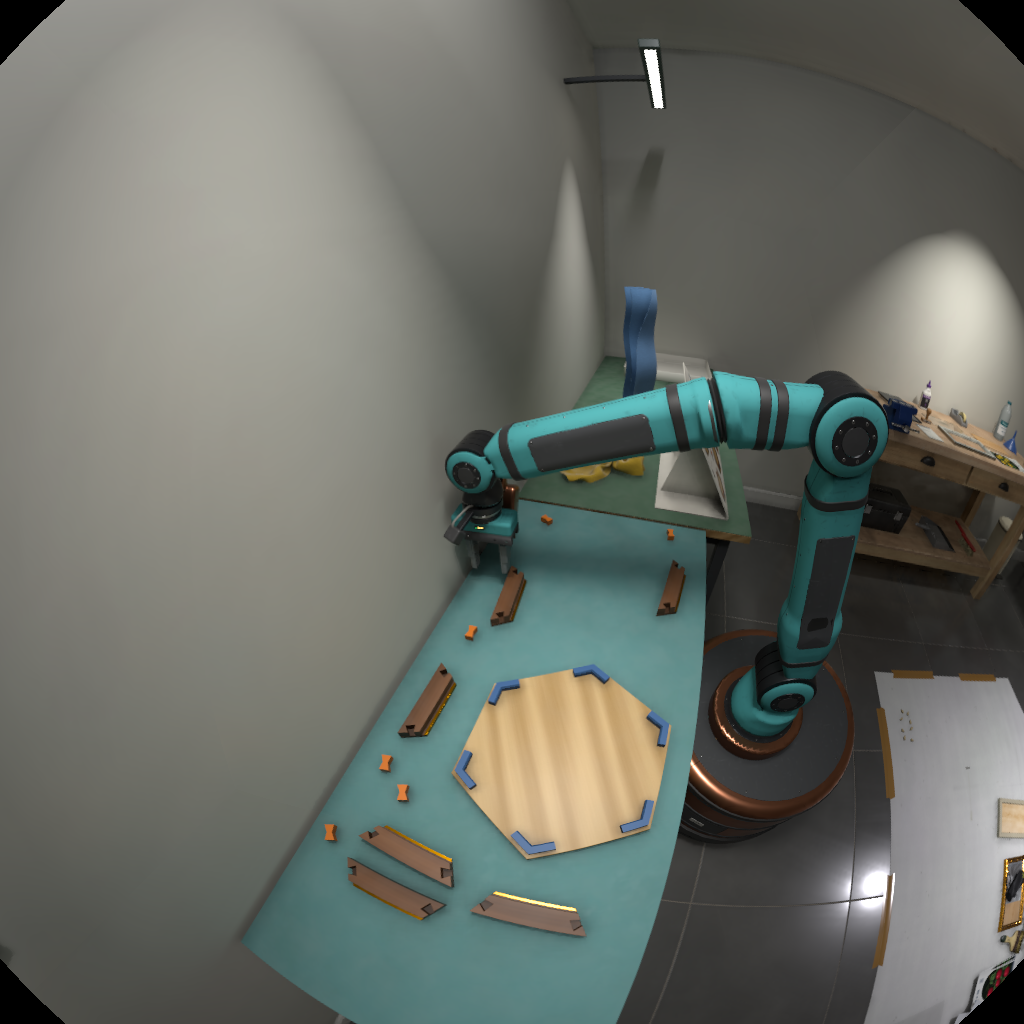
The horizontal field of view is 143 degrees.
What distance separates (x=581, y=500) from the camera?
3.354 feet

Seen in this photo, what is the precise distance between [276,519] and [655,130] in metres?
2.277

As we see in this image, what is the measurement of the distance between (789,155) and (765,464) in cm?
176.4

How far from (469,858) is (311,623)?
370mm

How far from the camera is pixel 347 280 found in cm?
38.7

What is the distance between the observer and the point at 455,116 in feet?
1.484

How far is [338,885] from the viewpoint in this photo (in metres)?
0.350

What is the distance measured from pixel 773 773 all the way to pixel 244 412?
1190 millimetres

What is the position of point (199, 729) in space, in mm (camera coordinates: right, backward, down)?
(-307, -279, 214)

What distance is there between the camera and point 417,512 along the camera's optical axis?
63.4 centimetres

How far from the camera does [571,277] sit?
4.140ft

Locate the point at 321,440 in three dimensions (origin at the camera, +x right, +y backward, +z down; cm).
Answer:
(-21.0, -41.4, -7.9)

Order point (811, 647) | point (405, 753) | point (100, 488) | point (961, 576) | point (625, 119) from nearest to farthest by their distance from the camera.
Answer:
point (100, 488) → point (405, 753) → point (811, 647) → point (625, 119) → point (961, 576)

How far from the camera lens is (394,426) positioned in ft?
1.764

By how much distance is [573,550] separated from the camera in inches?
34.46

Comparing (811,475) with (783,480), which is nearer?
(811,475)

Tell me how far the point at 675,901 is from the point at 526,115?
217.7 cm

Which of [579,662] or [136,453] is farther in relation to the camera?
[579,662]

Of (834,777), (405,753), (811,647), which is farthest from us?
(834,777)

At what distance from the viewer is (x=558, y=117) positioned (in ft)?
2.824

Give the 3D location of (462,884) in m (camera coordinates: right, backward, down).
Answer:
(-0.063, -0.367, 0.475)

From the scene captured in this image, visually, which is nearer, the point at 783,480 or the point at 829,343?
the point at 829,343

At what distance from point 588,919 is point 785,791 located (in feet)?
2.174
